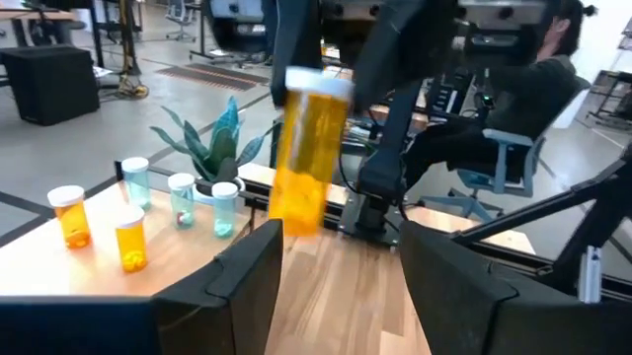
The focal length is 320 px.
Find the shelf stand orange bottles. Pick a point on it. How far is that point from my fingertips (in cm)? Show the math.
Where the fingertips would meet: pixel (347, 236), depth ≈ 11.0 cm
Shelf stand orange bottles: pixel (68, 217), depth ≈ 31.1 cm
Ahead = object depth - fingertip depth = 31.1 - 11.0 = 20.1 cm
Right of the fingertips ≈ -25.5 cm
Down from the fingertips ≈ 1.8 cm
Distance = sqrt(ahead^2 + right^2 + down^2) = sqrt(20.1^2 + (-25.5)^2 + 1.8^2) = 32.5 cm
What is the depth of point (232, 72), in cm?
513.4
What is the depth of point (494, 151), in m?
1.878
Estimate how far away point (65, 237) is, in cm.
32.0
